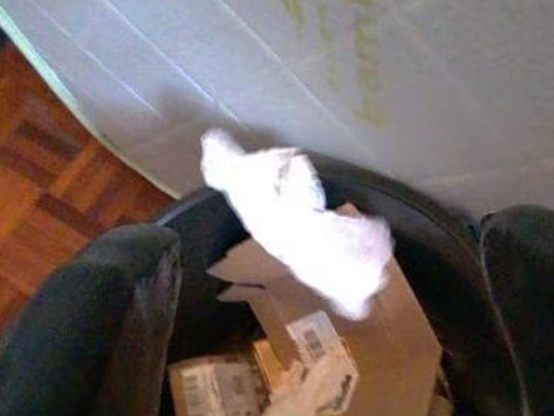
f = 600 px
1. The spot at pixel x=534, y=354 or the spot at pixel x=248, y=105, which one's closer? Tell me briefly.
Should be the spot at pixel x=534, y=354.
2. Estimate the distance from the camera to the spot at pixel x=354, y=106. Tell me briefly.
Approximately 0.321 m.
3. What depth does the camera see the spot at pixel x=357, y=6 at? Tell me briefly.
The spot at pixel x=357, y=6 sits about 0.251 m away.
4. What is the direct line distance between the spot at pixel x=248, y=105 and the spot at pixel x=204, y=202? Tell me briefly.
It's about 0.077 m.
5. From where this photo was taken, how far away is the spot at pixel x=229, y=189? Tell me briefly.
The camera is 0.418 m from the spot at pixel x=229, y=189.
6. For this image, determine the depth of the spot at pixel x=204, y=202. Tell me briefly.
About 0.431 m.
